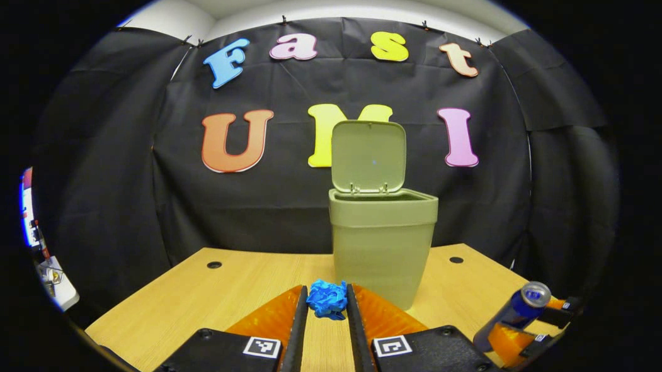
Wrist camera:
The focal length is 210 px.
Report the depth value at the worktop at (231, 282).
Close to 46.7 cm.
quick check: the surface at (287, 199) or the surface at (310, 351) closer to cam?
Pretty sure it's the surface at (310, 351).
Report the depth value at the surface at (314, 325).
The surface at (314, 325) sits about 32.0 cm away.
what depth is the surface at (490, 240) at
Close to 71.0 cm.
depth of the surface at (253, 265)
That's 59.1 cm.
